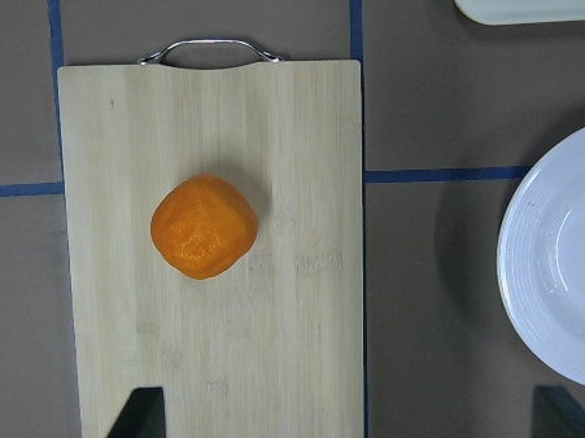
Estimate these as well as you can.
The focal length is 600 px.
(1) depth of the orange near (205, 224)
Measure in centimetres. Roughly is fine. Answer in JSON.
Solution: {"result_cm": 42}
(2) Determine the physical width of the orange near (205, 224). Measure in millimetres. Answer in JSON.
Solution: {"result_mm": 73}
